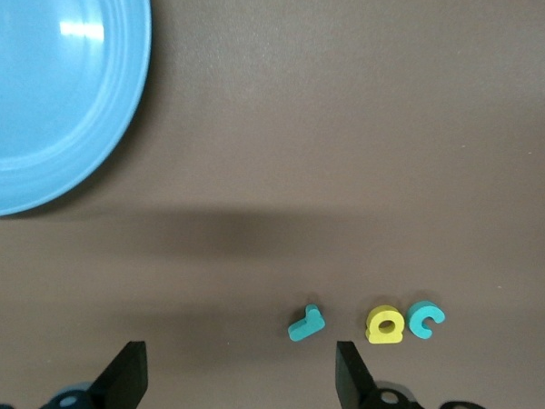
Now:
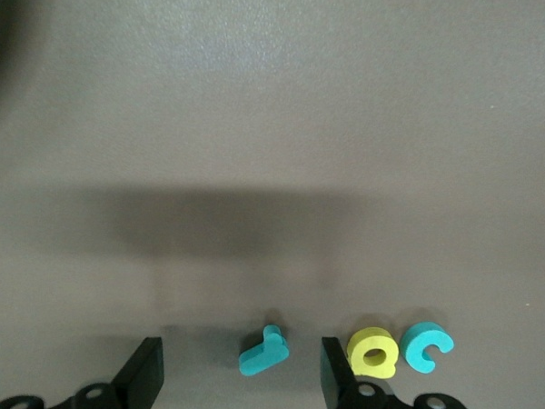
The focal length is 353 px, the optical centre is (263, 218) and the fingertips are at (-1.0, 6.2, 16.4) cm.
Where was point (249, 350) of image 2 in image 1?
[296, 323]
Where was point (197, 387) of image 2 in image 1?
[257, 351]
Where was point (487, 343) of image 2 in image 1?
[470, 316]
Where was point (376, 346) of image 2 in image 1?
[387, 318]
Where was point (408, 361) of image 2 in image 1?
[411, 329]
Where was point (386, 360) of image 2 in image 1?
[395, 329]
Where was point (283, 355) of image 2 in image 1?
[321, 325]
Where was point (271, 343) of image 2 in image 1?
[311, 317]
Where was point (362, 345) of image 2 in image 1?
[377, 318]
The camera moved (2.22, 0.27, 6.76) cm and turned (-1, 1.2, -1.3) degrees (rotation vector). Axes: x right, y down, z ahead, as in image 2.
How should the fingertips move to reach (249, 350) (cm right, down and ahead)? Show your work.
Same point in image 1: (296, 323)
Lens distortion: small
Without the rotation = (296, 323) rotated by (1, -1.2, 1.3) degrees = (286, 317)
Disparity in x = 286 - 249 = 37 px
Pixels from centre = 286 - 263 = 23 px
Depth = (focal length * move right - pixels from centre * move ahead) / disparity = (353 * 2.22 - 23 * 6.76) / 37 = (783.66 - 155.48) / 37 = 628.18 / 37 = 17.0 cm
Right of the camera = (x - centre x) * depth / focal length = (249 - 263) * 17.0 / 353 = -0.7 cm
Down from the camera = (y - centre y) * depth / focal length = (350 - 218) * 17.0 / 353 = 6.4 cm
Offset = (right, down, depth) - fingertips = (-0.7, 6.4, 17.0) - (-1.0, 6.2, 16.4) = (0.3, 0.2, 0.6) cm
Would closing now pinch that exact spot? maybe
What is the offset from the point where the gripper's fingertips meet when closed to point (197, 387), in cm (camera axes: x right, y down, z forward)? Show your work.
Same point in image 1: (257, 351)
Lens distortion: small
Without the rotation = (257, 351) rotated by (1, -1.2, 1.3) degrees = (247, 344)
Disparity in x = 247 - 197 = 50 px
Pixels from centre = 247 - 263 = -16 px
Depth = (focal length * move right - pixels from centre * move ahead) / disparity = (353 * 2.22 - (-16) * 6.76) / 50 = (783.66 - (-108.16)) / 50 = 891.82 / 50 = 17.8 cm
Right of the camera = (x - centre x) * depth / focal length = (197 - 263) * 17.8 / 353 = -3.3 cm
Down from the camera = (y - centre y) * depth / focal length = (387 - 218) * 17.8 / 353 = 8.5 cm
Offset = (right, down, depth) - fingertips = (-3.3, 8.5, 17.8) - (-1.0, 6.2, 16.4) = (-2.3, 2.3, 1.4) cm
Would closing now pinch that exact spot? no
